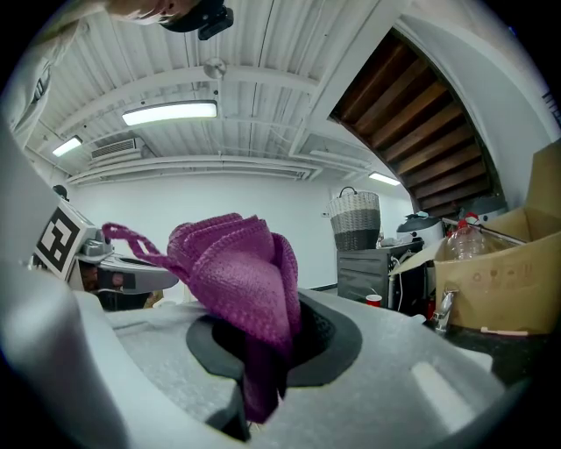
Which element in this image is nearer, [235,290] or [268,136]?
[235,290]

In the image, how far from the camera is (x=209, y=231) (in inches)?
3.17

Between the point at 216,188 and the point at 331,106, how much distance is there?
2080mm

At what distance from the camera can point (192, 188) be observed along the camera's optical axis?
205.2 centimetres

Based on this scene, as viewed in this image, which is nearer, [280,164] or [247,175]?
[280,164]

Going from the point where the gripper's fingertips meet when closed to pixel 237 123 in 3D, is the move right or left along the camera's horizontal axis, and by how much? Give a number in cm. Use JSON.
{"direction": "left", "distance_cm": 57.9}

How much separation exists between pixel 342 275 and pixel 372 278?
0.319m

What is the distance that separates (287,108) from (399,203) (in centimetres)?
384.1

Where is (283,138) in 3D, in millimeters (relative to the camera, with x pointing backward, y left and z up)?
(-1863, -75, 1288)

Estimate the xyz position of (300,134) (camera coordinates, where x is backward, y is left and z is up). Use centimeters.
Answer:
(-154.0, -27.9, 112.7)

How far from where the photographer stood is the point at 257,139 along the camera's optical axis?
1.986 m

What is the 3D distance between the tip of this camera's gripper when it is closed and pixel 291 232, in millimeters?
2271

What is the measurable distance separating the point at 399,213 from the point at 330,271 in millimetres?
2710

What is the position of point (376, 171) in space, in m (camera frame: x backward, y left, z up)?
(-2.412, -2.124, 1.084)

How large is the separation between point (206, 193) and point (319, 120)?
2.041 metres

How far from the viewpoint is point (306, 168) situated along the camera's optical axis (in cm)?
233.0

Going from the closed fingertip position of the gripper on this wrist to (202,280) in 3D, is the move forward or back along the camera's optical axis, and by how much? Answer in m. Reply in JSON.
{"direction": "back", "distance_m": 0.041}

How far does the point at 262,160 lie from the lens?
1971 mm

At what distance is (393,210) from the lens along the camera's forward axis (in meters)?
2.899

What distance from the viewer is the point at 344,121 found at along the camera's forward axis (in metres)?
1.364

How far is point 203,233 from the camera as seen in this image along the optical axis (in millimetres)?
79

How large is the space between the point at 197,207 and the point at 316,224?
2158mm

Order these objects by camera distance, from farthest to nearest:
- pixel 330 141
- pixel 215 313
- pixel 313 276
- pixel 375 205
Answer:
1. pixel 313 276
2. pixel 330 141
3. pixel 375 205
4. pixel 215 313

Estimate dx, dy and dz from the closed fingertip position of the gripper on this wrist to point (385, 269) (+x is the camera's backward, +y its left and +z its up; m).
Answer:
(-0.549, -0.654, -0.241)

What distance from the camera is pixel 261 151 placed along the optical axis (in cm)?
226.8

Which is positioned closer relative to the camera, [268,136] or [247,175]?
[268,136]

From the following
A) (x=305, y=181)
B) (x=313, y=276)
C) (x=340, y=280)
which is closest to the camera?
(x=340, y=280)
